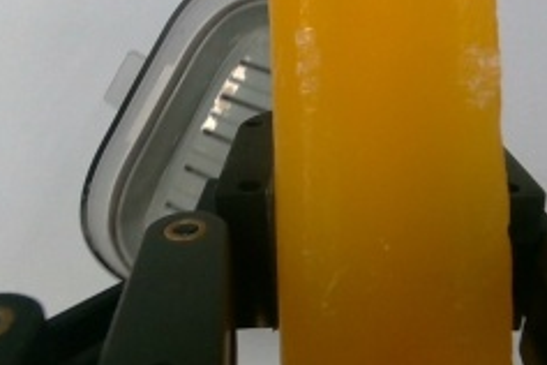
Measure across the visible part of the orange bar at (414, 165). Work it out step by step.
Real size: about 3.4 cm
Edges: (275, 169), (501, 163)
Size in pixels = sqrt((501 - 275)^2 + (169 - 163)^2) = 226 px
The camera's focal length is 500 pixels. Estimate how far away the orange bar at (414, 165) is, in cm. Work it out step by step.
Depth = focal length * real size / size in pixels = 500 * 3.4 / 226 = 7.5 cm
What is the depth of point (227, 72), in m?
0.20
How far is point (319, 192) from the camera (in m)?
0.07
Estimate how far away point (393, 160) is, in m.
0.07
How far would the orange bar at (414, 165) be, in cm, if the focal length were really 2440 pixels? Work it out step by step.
Depth = focal length * real size / size in pixels = 2440 * 3.4 / 226 = 36.7 cm
